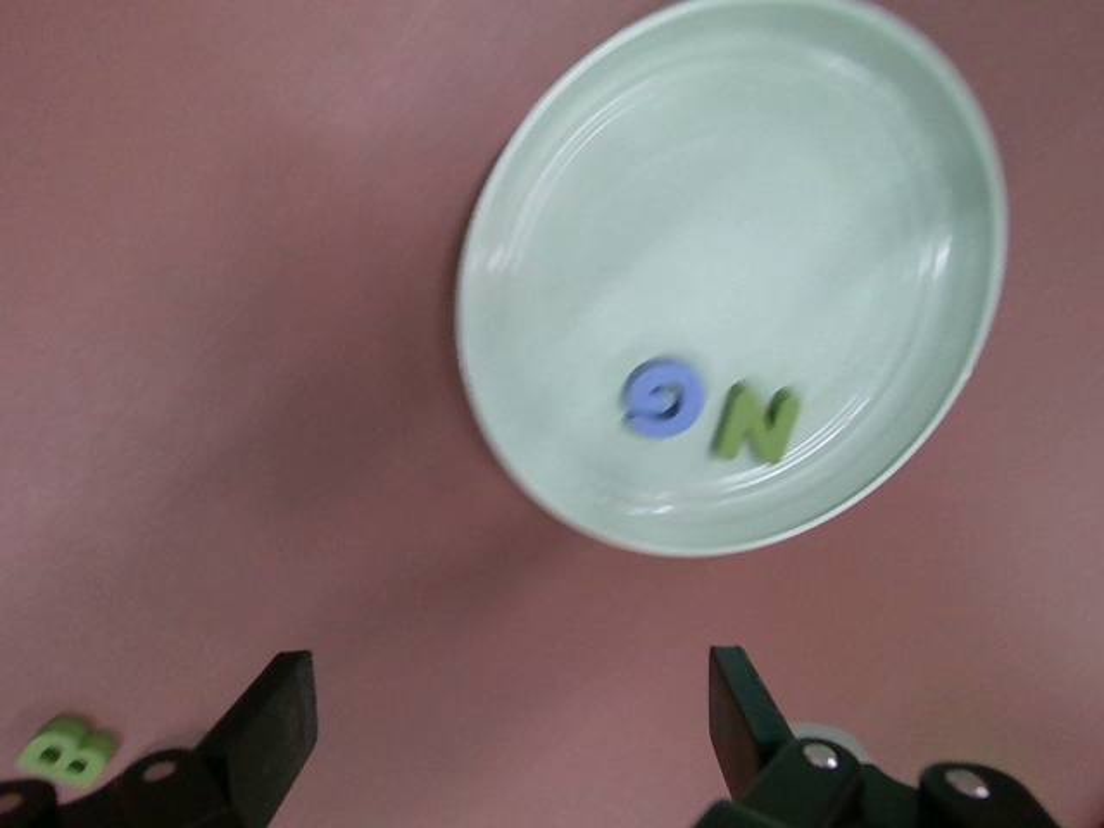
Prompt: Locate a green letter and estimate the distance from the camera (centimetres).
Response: (754, 418), 27.0 centimetres

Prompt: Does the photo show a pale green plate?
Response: Yes.

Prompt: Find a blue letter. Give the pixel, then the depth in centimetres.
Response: (658, 395), 26.2 centimetres

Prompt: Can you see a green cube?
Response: No.

